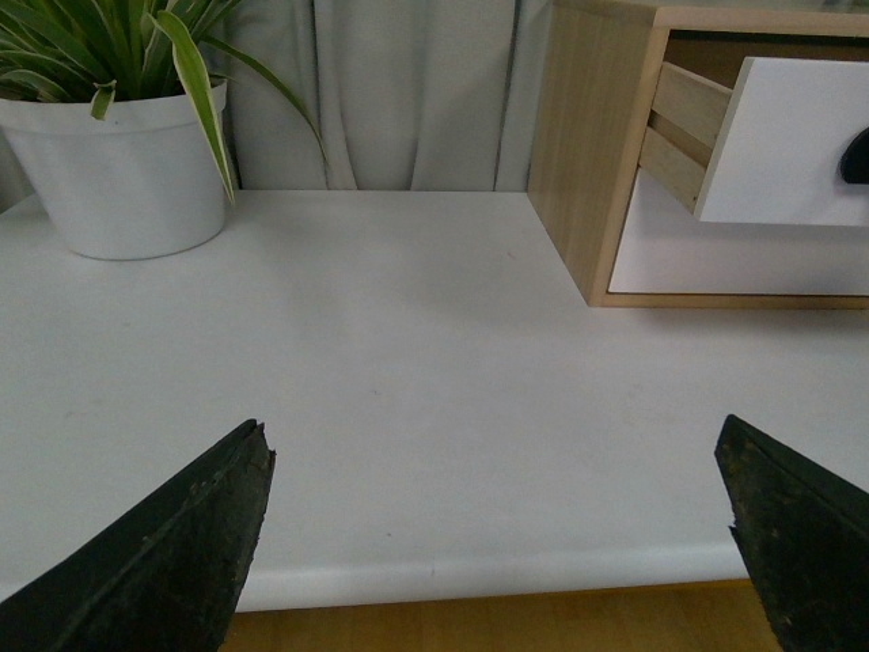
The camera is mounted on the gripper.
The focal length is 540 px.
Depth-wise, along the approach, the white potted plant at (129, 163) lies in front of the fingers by 0.363 m.
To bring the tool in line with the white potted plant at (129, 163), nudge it left.
